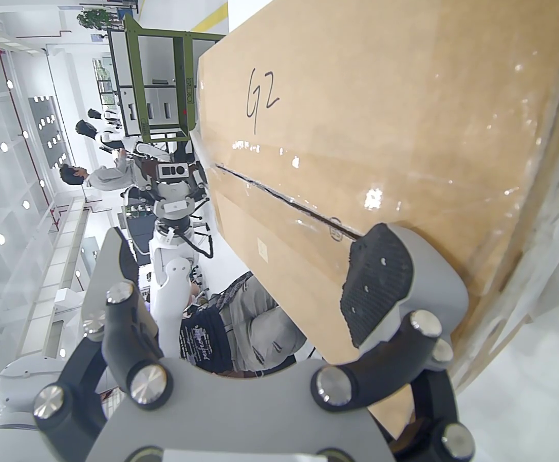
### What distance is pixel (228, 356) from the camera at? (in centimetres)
105.2 centimetres

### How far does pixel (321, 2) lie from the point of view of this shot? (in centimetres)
11.8 centimetres

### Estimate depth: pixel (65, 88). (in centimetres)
494.9 centimetres

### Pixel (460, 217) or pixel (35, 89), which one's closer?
pixel (460, 217)

